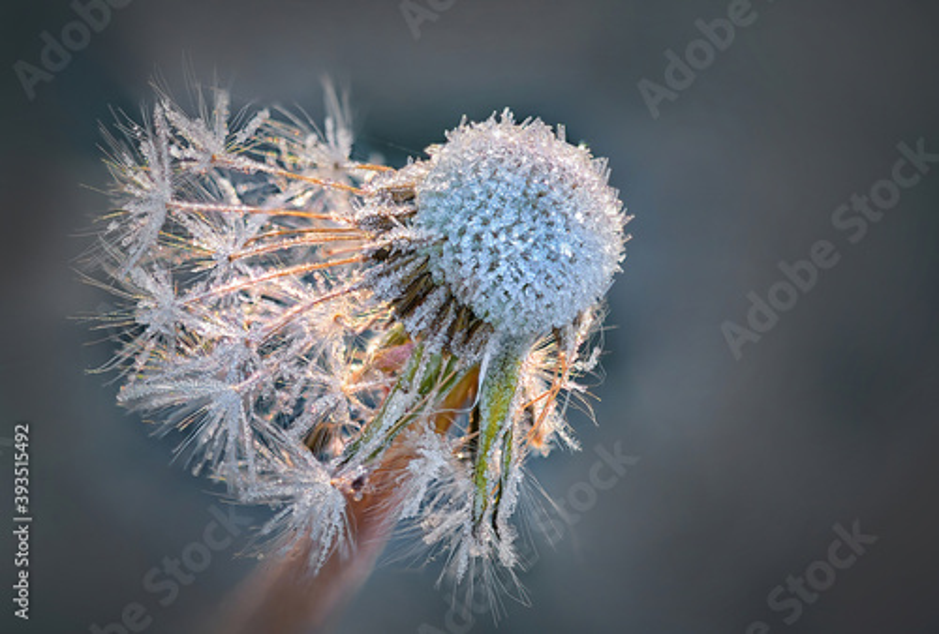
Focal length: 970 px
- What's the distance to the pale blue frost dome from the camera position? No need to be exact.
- 0.06 meters
